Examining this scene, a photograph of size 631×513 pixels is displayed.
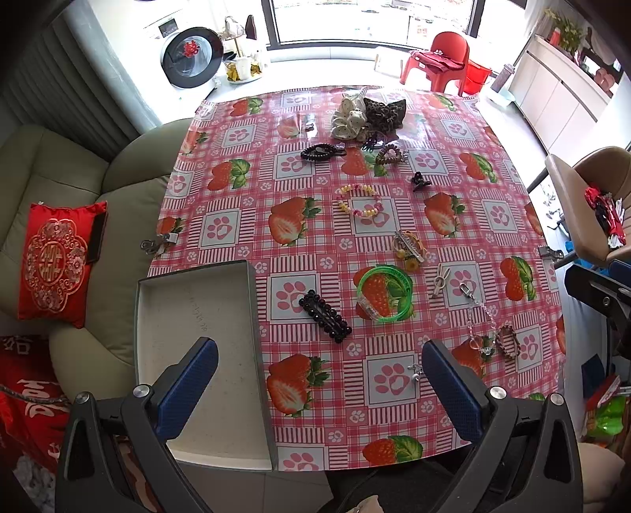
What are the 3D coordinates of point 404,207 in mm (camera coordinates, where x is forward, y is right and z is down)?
(368, 140, -100)

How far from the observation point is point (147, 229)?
0.500 metres

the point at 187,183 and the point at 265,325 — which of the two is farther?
the point at 187,183

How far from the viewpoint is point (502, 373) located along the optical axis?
0.268 metres

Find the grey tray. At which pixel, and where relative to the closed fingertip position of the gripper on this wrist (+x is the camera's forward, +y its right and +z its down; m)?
[252, 316], offset (0.171, -0.083, 0.025)

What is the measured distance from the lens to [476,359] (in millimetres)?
280

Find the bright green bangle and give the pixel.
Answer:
(385, 294)

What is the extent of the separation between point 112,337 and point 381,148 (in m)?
0.749

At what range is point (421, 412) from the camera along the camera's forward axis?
0.267m

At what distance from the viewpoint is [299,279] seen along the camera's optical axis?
34.1 cm

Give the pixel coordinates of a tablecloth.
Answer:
(465, 186)

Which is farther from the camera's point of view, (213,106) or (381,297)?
(213,106)

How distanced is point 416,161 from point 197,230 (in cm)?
41.8

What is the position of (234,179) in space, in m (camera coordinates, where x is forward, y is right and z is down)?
(0.412, -0.154, -0.166)

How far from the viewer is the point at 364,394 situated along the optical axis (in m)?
0.284

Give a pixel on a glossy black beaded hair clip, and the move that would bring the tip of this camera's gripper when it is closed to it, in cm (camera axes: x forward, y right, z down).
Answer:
[324,316], offset (18.5, 0.9, 2.6)

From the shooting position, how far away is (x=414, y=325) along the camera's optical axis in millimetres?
307

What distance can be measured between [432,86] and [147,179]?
171.7 cm

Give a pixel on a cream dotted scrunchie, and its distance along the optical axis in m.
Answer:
[349, 118], 0.395 m

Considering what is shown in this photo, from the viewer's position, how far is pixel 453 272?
1.069ft

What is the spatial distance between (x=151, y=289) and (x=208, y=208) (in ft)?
0.574

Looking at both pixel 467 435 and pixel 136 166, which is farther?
pixel 136 166
